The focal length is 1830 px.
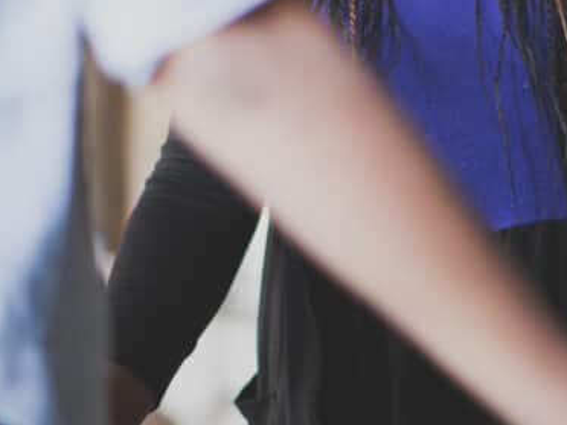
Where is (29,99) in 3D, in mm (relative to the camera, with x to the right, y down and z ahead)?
(-106, -47, 781)

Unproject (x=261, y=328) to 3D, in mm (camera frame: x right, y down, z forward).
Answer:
(-18, 96, 1539)

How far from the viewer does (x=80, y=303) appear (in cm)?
80

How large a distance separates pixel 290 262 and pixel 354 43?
0.18 m

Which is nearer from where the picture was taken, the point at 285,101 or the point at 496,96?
the point at 285,101

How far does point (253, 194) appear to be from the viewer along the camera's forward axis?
779mm

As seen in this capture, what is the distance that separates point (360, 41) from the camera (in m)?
1.46

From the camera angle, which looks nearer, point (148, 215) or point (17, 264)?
point (17, 264)

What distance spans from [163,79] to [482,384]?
20 cm

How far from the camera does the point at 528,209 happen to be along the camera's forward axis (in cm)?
145

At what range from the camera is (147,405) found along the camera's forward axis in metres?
1.40

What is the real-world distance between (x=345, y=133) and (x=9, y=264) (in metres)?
0.15

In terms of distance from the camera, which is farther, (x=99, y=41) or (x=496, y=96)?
(x=496, y=96)

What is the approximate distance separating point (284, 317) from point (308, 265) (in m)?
0.05

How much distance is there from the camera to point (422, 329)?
0.79 metres

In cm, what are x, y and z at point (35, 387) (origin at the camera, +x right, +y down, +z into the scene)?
(-10, 7, 76)

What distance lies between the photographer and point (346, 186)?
76cm

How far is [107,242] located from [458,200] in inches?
280

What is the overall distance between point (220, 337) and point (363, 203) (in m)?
7.91

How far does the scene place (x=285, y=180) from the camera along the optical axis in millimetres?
765

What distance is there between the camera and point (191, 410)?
8.37 metres
